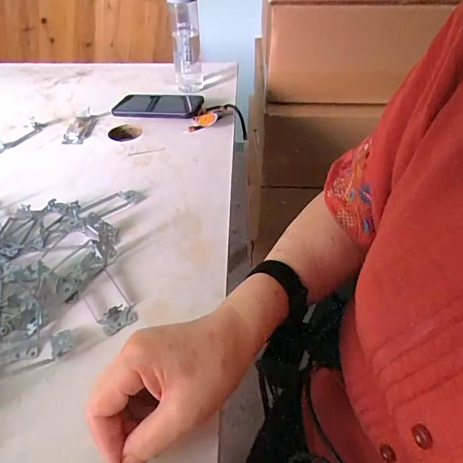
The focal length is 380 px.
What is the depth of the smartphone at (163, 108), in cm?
72.4
